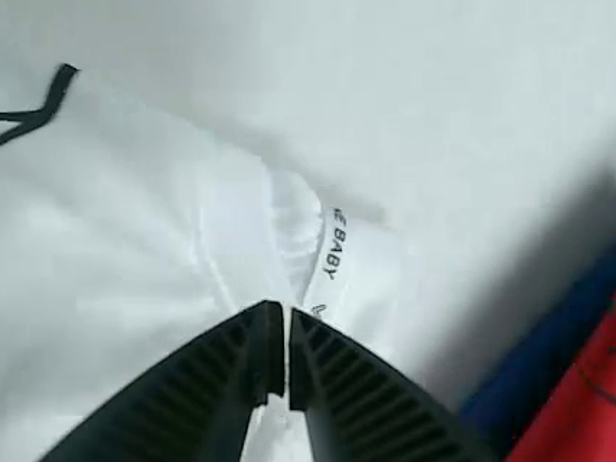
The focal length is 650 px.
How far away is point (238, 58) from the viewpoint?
0.18 meters

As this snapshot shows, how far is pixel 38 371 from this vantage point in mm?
187

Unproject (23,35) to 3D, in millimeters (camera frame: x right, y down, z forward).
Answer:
(-74, -51, 173)

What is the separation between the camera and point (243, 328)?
0.13 metres

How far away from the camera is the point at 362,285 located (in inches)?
7.59

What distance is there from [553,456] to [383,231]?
7.5cm

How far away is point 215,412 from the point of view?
0.331 feet

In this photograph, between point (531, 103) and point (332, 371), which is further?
point (531, 103)

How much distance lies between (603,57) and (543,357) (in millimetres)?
89

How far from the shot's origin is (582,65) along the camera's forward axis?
0.19 m

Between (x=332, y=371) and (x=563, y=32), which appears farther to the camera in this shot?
(x=563, y=32)

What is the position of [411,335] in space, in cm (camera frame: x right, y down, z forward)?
(3.2, 3.2, 19.8)

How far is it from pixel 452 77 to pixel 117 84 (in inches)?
3.67

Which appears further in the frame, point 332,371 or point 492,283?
point 492,283

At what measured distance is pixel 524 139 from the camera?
0.626 ft

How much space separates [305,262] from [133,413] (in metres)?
0.10

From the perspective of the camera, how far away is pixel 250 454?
0.652 ft

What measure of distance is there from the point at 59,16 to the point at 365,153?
89 mm

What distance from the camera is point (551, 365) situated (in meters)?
0.19

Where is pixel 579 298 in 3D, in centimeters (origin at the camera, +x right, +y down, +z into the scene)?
(7.9, 2.0, 18.9)
